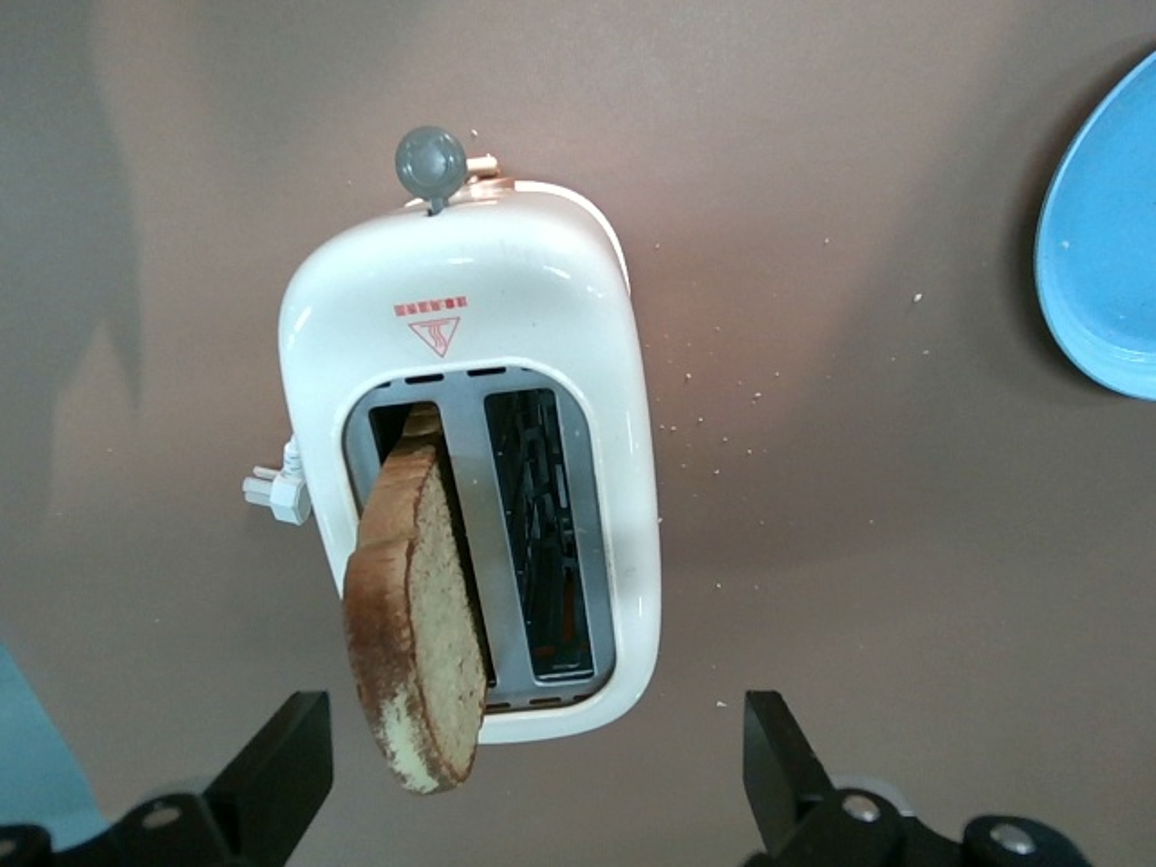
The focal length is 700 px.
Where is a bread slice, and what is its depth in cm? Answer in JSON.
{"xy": [410, 633], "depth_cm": 20.2}
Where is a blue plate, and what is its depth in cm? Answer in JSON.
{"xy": [1097, 224], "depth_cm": 37.4}
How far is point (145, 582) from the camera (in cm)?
45.6
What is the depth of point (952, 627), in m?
0.478
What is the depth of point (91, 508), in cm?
43.6
